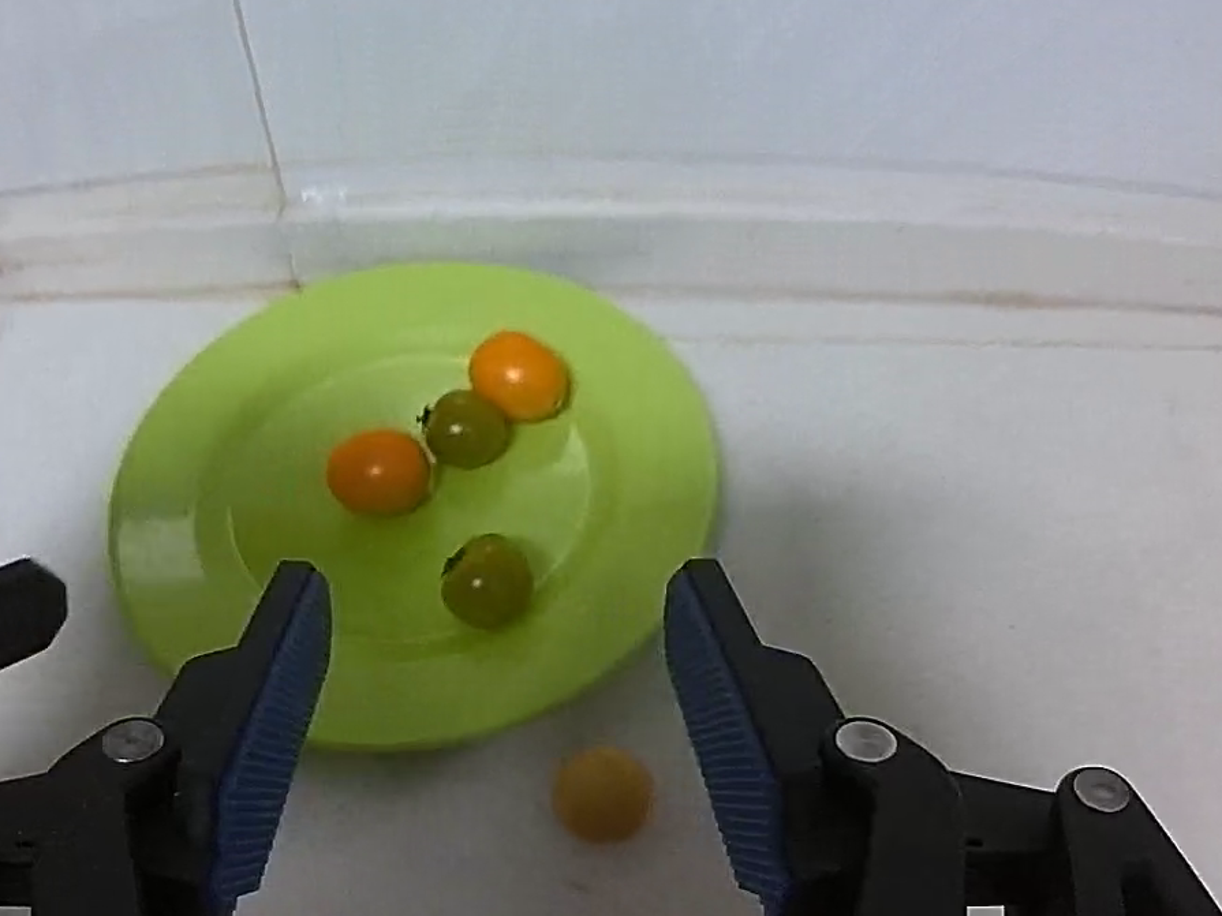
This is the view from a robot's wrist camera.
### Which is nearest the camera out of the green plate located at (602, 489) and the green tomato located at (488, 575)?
green tomato

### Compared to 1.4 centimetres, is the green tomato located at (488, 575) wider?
yes

